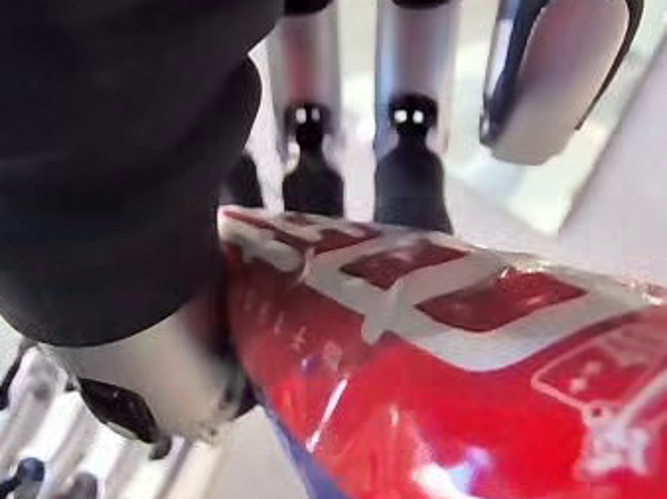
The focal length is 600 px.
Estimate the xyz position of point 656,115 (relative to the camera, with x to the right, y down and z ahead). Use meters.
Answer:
(0.264, -0.109, 0.478)

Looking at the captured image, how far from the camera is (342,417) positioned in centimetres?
7.9

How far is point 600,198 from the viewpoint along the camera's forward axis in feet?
1.785

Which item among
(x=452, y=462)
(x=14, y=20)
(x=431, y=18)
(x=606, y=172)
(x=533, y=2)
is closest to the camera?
(x=14, y=20)

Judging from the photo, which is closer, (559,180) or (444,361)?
(444,361)

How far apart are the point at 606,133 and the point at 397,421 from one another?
0.514m

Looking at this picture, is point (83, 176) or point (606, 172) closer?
point (83, 176)

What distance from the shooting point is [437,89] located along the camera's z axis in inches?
5.63

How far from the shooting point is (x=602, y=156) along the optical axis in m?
0.526

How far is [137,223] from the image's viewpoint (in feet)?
0.224

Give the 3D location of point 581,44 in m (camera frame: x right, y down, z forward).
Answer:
(0.040, -0.033, 0.094)

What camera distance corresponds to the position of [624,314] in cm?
6.8

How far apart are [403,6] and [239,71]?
68 millimetres

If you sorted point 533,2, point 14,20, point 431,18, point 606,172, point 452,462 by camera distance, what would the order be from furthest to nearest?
point 606,172 > point 431,18 > point 533,2 > point 452,462 > point 14,20

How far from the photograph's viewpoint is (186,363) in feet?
0.303

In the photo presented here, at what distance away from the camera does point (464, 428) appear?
0.223ft

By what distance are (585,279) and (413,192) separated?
0.242 feet

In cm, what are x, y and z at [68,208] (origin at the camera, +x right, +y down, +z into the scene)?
(-2.7, -0.4, 6.3)

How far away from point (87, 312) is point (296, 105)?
2.88 inches

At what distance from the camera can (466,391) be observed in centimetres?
7.0

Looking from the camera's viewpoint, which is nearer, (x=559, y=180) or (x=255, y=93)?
(x=255, y=93)

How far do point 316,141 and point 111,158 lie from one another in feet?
0.273

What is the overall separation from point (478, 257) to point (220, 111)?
0.137ft
